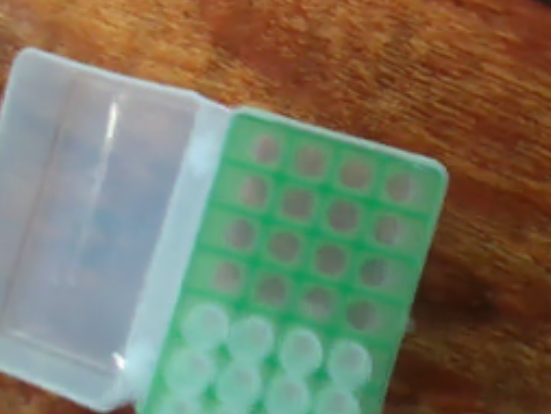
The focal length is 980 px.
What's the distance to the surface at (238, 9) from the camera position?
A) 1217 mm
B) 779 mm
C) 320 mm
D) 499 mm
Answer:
D
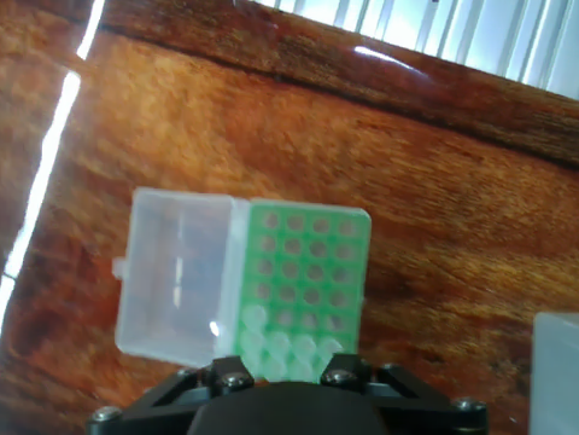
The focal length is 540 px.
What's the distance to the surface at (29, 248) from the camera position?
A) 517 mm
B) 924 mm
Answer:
A
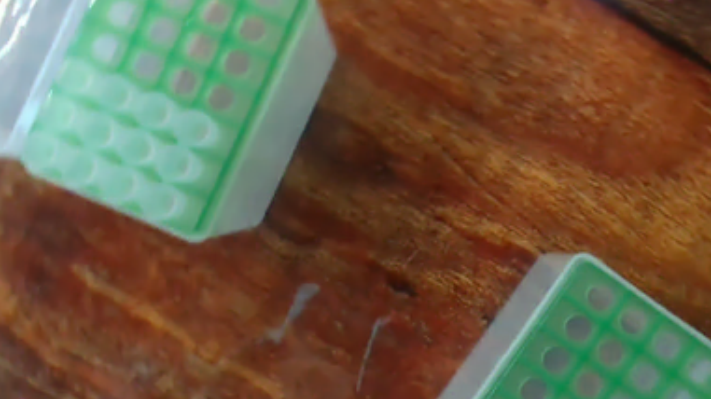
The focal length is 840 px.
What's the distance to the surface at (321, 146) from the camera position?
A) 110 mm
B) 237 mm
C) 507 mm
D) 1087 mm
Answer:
C
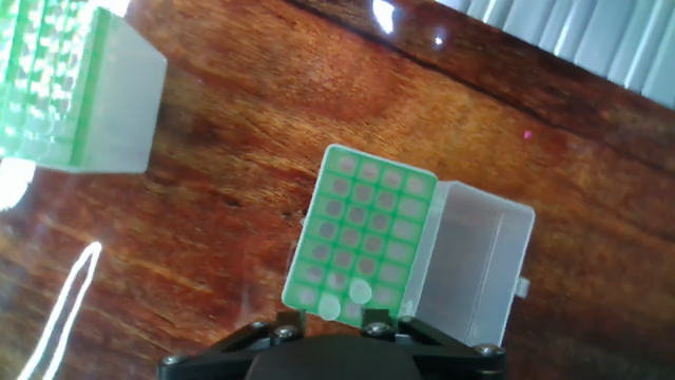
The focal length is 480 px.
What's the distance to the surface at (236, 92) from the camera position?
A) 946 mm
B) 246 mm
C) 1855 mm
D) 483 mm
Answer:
D
